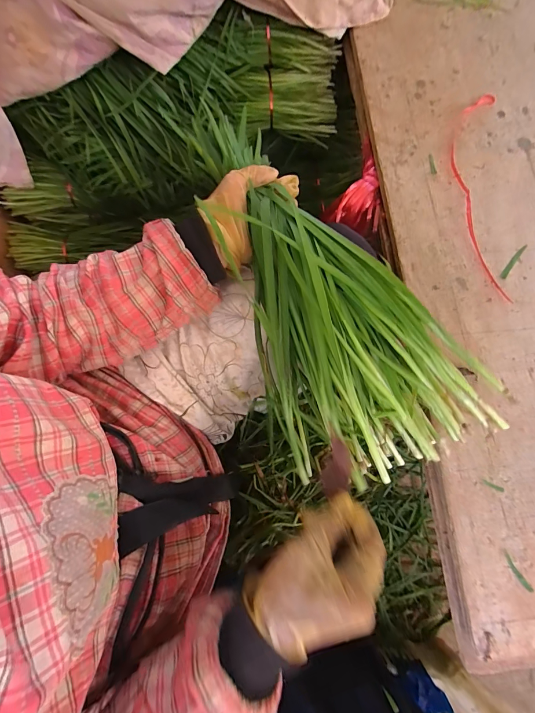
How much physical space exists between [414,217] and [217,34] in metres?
0.396

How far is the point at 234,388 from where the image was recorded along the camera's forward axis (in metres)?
0.387

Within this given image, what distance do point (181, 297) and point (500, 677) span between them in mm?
927

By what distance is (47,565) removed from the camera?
184 mm

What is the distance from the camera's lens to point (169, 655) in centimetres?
25.6

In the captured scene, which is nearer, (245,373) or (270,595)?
(270,595)

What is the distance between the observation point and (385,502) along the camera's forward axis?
68.0 centimetres

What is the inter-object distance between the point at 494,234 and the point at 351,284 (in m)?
0.251

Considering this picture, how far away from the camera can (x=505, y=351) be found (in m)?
0.367

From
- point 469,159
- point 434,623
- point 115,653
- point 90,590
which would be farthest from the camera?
point 434,623

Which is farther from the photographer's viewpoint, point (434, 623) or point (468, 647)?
point (434, 623)

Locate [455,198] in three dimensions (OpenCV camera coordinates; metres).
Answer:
(0.240, -0.201, 0.411)

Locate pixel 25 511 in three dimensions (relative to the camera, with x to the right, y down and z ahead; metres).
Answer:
(-0.145, 0.093, 0.193)

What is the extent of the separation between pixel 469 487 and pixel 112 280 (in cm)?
40.2

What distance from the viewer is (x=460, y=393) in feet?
0.873

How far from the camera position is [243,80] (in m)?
0.540

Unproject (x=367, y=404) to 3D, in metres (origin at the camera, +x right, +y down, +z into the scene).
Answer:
(0.098, 0.047, 0.316)

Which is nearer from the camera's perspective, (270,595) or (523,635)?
(270,595)

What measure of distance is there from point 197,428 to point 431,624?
2.161 feet

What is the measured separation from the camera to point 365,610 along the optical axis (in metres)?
0.213

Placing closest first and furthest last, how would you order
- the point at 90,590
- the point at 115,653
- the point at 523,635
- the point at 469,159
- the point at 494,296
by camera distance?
the point at 90,590
the point at 115,653
the point at 523,635
the point at 494,296
the point at 469,159

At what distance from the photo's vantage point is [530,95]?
45.7 cm

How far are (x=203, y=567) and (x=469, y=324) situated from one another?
408 mm
